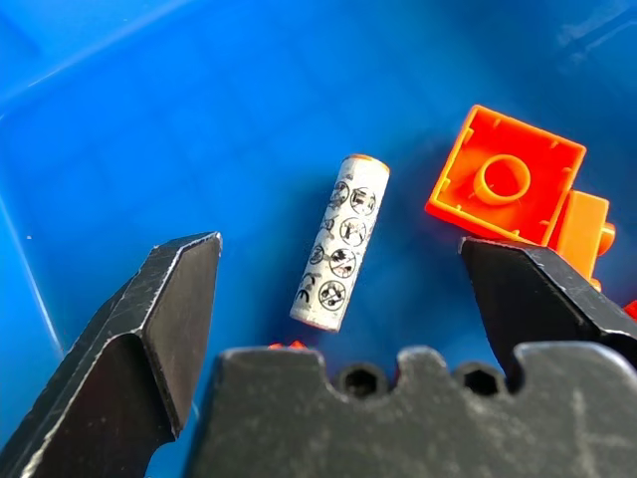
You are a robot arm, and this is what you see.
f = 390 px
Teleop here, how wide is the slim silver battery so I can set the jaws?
approximately 0.6 inches
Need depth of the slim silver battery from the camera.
approximately 4.1 inches
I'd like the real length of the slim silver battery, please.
approximately 1.9 inches
